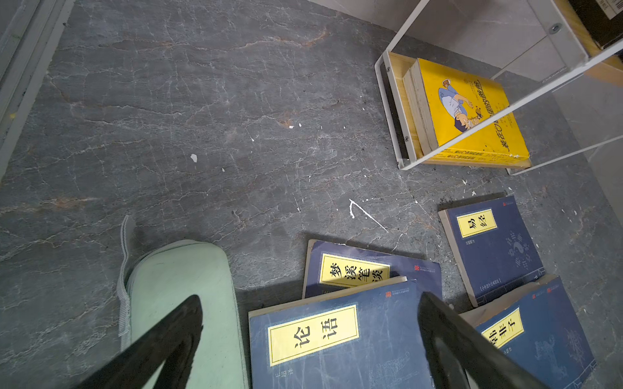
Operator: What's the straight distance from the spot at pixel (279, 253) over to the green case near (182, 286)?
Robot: 9.8 centimeters
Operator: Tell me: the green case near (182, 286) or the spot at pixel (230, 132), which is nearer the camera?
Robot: the green case near (182, 286)
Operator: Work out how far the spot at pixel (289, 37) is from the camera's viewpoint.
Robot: 36.5 centimeters
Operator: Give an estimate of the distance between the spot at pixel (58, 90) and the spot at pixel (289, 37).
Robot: 30.1 centimeters
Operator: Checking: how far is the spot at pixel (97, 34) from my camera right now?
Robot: 26.0 centimeters
